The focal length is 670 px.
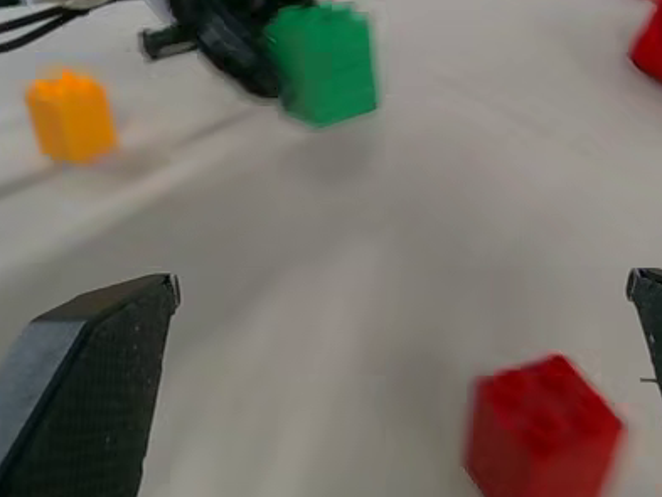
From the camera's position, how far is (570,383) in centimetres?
18.3

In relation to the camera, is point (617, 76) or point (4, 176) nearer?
point (4, 176)

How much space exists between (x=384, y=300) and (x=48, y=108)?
0.221 meters

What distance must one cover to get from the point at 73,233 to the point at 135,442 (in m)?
0.262

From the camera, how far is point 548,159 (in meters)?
0.380

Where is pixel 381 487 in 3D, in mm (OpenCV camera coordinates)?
(15, 73, 202)

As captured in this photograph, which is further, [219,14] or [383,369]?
[219,14]

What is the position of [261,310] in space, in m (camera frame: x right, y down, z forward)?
(-0.028, 0.025, 0.273)

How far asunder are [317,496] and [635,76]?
43.1cm

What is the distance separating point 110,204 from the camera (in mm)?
349

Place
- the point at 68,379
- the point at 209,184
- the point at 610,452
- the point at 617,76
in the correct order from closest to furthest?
the point at 68,379, the point at 610,452, the point at 209,184, the point at 617,76

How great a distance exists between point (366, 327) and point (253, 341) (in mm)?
44

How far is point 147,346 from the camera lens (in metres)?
0.092

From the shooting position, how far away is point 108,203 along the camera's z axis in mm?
349

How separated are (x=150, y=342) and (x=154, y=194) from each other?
27.4 centimetres

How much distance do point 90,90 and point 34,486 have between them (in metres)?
0.348

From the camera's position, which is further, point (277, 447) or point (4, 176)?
point (4, 176)

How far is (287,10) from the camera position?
0.306 metres

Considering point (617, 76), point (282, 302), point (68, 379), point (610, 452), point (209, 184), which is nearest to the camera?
point (68, 379)

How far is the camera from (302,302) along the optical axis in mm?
276

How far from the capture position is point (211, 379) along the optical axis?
0.243 m

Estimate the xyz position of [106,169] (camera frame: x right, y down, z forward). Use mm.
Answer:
(-124, -44, 379)

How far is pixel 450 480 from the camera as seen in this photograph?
0.666 ft
